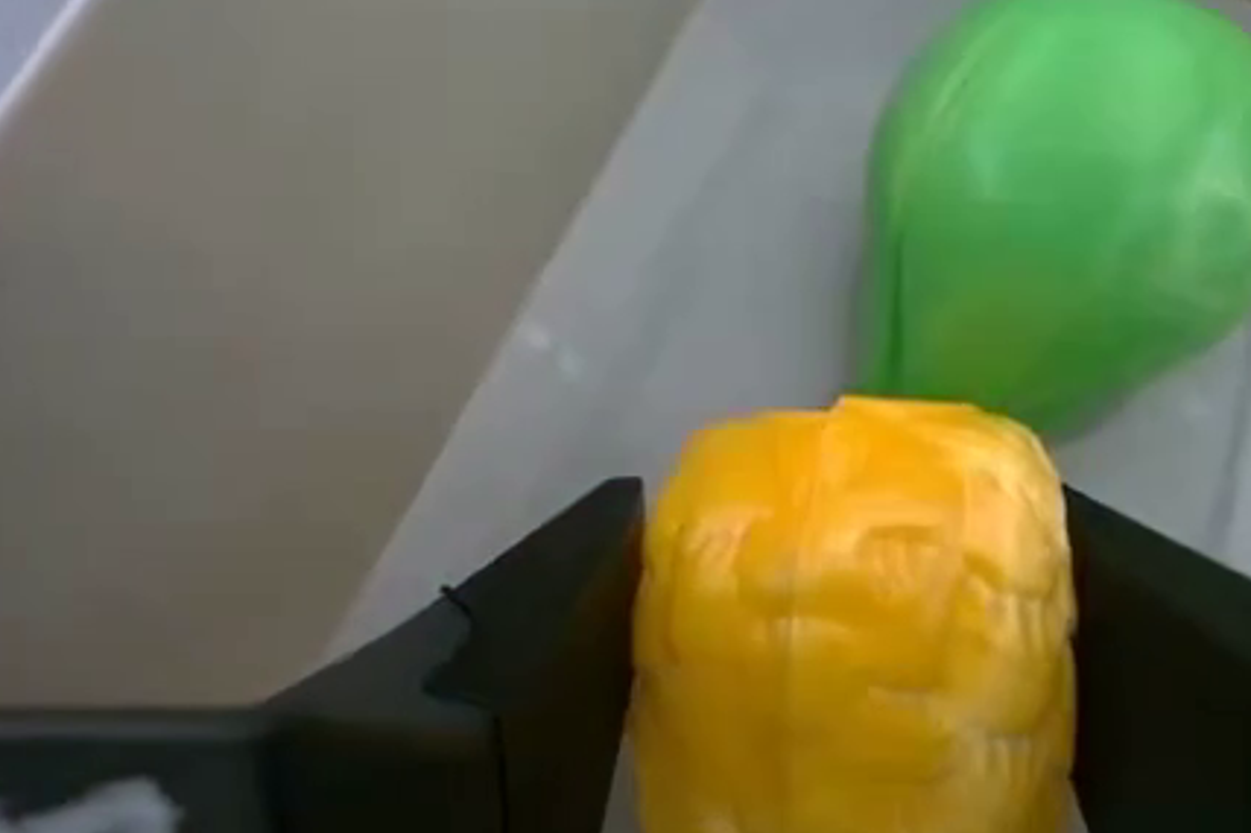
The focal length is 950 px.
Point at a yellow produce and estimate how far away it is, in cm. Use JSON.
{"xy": [854, 597], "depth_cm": 7.8}
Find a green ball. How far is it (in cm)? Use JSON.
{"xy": [1094, 153], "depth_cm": 9.4}
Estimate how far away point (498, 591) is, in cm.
7.5
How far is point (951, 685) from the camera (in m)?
0.077
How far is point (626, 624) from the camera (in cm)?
9.2
